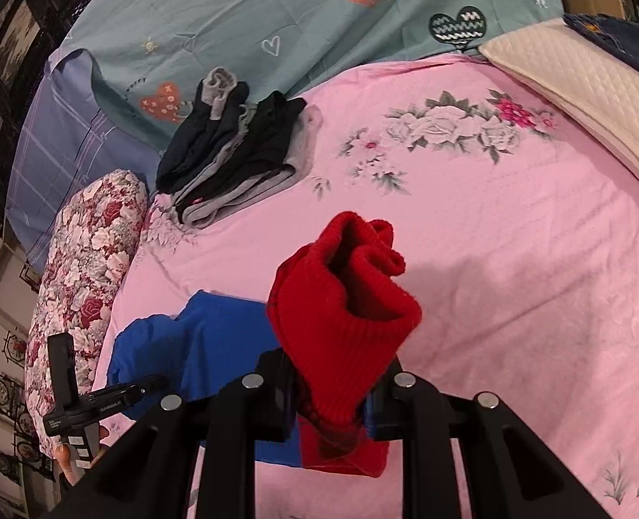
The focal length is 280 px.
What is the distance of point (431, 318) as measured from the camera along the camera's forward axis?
0.730 ft

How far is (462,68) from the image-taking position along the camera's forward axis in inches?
15.25

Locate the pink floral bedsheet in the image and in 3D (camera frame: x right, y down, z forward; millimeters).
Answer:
(534, 245), at (210, -14, 209)

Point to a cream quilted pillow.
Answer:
[602, 100]

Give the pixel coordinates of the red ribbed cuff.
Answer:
(346, 306)

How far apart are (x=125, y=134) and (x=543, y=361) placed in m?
0.929

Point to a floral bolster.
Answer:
(82,280)

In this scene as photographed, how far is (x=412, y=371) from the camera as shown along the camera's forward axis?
204mm

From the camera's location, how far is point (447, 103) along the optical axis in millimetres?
367

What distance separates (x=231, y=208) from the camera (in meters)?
0.465

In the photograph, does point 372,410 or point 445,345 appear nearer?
point 372,410

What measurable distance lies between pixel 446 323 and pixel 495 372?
2.47 inches

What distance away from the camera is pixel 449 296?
0.226 metres

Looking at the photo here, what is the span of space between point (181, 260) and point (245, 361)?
0.289 metres

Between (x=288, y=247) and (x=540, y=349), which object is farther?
(x=288, y=247)

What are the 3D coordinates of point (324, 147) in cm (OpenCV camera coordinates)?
(0.7, -19.2, 44.2)

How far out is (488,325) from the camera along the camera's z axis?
193mm

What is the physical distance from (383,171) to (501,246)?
190 millimetres

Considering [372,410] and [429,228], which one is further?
[429,228]

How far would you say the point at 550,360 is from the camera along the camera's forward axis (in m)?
0.147

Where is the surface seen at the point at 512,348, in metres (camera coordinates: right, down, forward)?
(0.152, 0.071, 0.171)
